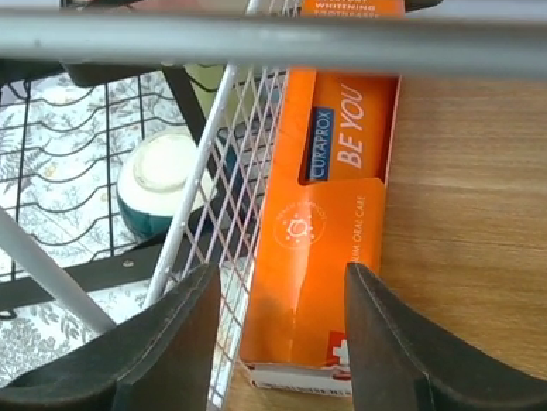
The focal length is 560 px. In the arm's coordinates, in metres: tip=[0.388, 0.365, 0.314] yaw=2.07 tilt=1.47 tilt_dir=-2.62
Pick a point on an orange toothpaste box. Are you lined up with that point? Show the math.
Orange toothpaste box: at (323, 213)
Spot straight below the gripper: (283, 286)
Offset right in the image ~ 0.012 m
Offset up in the image ~ 0.022 m
Image right, in the arm's axes = (cos(yaw), sin(yaw)) = (cos(2.07), sin(2.07)) = (-0.479, 0.878)
Image up, in the arm's axes = (-sin(yaw), cos(yaw)) = (-0.878, -0.479)
Move = offset right * image right + offset up * image up = 0.012 * (-0.479, 0.878) + 0.022 * (-0.878, -0.479) = (-0.025, 0.000) m
Target = tip + move = (0.388, 0.365) + (-0.025, 0.000) = (0.363, 0.365) m
Length of the move = sqrt((-0.025)**2 + 0.000**2) = 0.025 m
Lined up (within 0.02 m)? 0.025 >= 0.02, so no
